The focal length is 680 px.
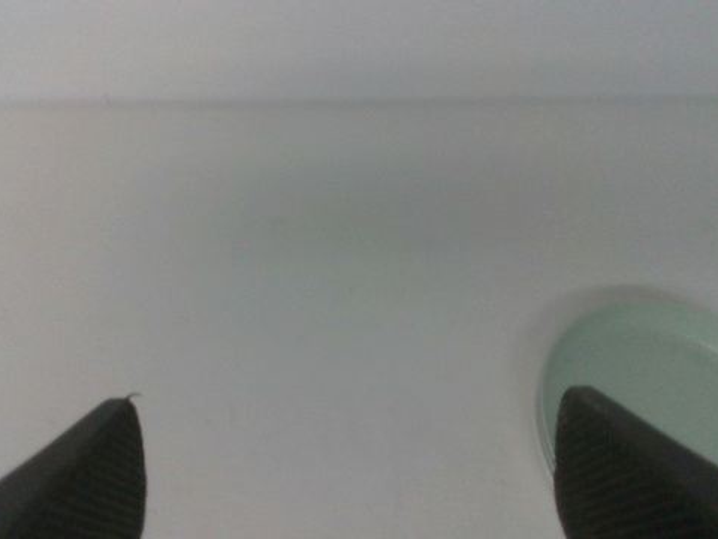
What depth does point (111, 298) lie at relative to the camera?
0.449 metres

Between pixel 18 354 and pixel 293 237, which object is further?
pixel 293 237

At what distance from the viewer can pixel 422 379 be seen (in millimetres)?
447

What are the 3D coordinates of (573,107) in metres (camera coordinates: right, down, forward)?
(0.196, -0.149, 0.633)

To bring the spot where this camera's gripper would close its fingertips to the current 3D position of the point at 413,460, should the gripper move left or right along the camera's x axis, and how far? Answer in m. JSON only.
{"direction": "right", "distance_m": 0.035}

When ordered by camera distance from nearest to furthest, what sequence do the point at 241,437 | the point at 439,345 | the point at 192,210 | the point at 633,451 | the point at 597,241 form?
1. the point at 633,451
2. the point at 241,437
3. the point at 439,345
4. the point at 192,210
5. the point at 597,241

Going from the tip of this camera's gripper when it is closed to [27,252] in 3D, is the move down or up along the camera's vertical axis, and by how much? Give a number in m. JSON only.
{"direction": "up", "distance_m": 0.043}

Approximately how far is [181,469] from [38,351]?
12.2cm

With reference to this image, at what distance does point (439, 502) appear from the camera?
401 millimetres

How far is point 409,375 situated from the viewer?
17.64 inches

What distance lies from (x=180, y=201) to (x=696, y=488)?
46.1 cm

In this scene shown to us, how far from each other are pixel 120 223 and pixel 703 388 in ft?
1.378

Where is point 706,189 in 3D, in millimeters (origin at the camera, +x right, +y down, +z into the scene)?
(296, -68, 597)

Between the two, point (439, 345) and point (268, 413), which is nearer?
point (268, 413)

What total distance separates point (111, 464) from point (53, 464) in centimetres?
1.3

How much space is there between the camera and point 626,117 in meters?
0.636

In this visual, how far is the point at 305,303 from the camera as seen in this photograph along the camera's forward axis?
0.469m

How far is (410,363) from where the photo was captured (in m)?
0.454

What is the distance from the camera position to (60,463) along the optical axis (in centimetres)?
9.1

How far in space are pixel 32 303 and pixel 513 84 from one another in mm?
426

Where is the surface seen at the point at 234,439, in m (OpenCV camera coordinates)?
(-0.075, 0.102, 0.404)

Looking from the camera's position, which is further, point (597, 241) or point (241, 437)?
point (597, 241)

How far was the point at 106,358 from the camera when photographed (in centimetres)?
42.3

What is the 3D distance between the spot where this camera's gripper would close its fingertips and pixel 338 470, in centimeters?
29.7

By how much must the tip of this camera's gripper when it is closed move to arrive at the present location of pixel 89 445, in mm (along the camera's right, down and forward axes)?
(-37, -6, -23)

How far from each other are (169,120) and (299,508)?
0.326m

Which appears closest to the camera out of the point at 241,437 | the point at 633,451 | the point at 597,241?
the point at 633,451
